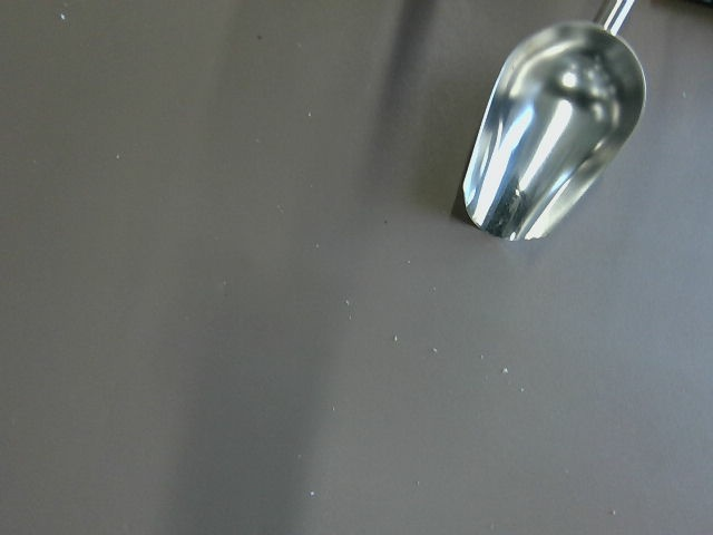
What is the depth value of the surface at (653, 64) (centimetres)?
Depth: 36.3 centimetres.
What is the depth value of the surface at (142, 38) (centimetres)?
Depth: 36.0 centimetres.
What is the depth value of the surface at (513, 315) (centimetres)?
Depth: 35.8 centimetres.
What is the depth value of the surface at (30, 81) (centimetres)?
Depth: 35.9 centimetres.
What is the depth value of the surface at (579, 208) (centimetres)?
Depth: 36.0 centimetres.
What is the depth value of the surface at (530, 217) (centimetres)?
Depth: 35.3 centimetres.
